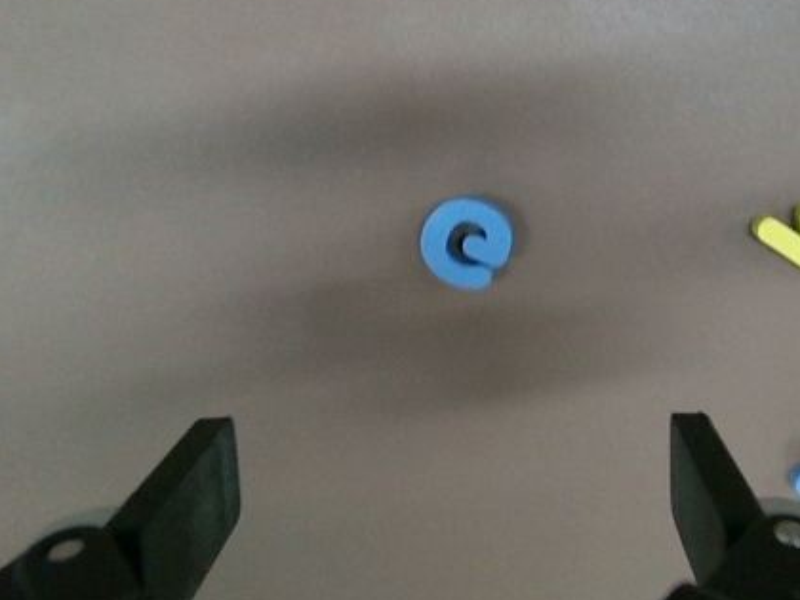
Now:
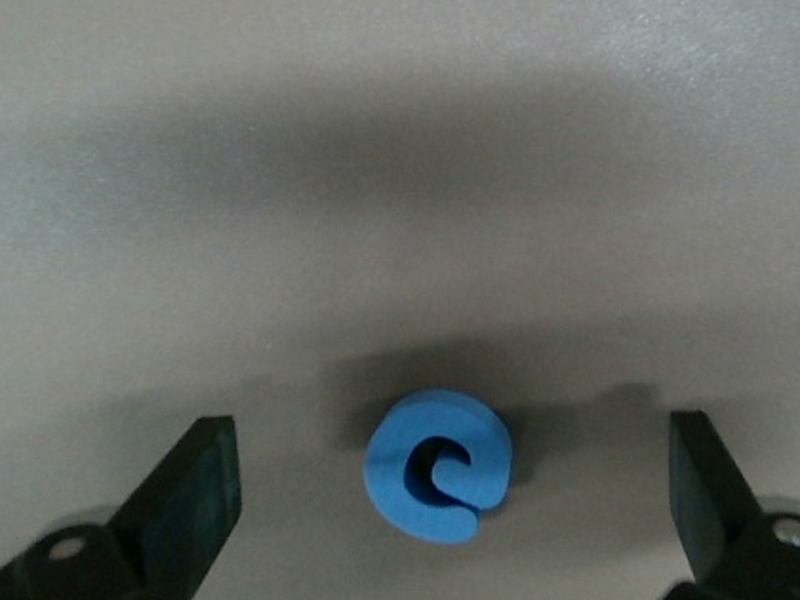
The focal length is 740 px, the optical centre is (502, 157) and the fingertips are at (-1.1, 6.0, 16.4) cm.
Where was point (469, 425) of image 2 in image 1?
[485, 215]
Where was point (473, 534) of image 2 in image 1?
[489, 285]
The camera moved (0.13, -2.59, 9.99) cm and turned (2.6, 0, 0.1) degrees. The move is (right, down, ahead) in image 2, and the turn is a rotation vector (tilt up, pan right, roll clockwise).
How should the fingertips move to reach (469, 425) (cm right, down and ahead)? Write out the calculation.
In image 1: (485, 215)
Lens distortion: small
Without the rotation = (485, 215) rotated by (-2.6, 0, -0.1) degrees = (485, 249)
Disparity in y = 249 - 425 = -176 px
Pixels from centre = 249 - 157 = 92 px
Depth = (focal length × move down - pixels from centre × move ahead) / disparity = (740 × (-2.59) - 92 × 9.99) / (-176) = (-1916.6 - 919.08) / (-176) = -2835.68 / (-176) = 16.1 cm
Right of the camera = (x - centre x) × depth / focal length = (469 - 502) × 16.1 / 740 = -0.7 cm
Down from the camera = (y - centre y) × depth / focal length = (425 - 157) × 16.1 / 740 = 5.8 cm
Offset = (right, down, depth) - fingertips = (-0.7, 5.8, 16.1) - (-1.1, 6.0, 16.4) = (0.4, -0.2, -0.3) cm
Is that point where the fingertips would close? yes
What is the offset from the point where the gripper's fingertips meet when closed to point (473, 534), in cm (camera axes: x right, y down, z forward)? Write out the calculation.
In image 1: (489, 285)
Lens distortion: small
Without the rotation = (489, 285) rotated by (-2.6, 0, -0.1) degrees = (489, 320)
Disparity in y = 320 - 534 = -214 px
Pixels from centre = 320 - 157 = 163 px
Depth = (focal length × move down - pixels from centre × move ahead) / disparity = (740 × (-2.59) - 163 × 9.99) / (-214) = (-1916.6 - 1628.37) / (-214) = -3544.97 / (-214) = 16.6 cm
Right of the camera = (x - centre x) × depth / focal length = (473 - 502) × 16.6 / 740 = -0.7 cm
Down from the camera = (y - centre y) × depth / focal length = (534 - 157) × 16.6 / 740 = 8.5 cm
Offset = (right, down, depth) - fingertips = (-0.7, 8.5, 16.6) - (-1.1, 6.0, 16.4) = (0.4, 2.5, 0.2) cm
Is that point where the fingertips would close? no
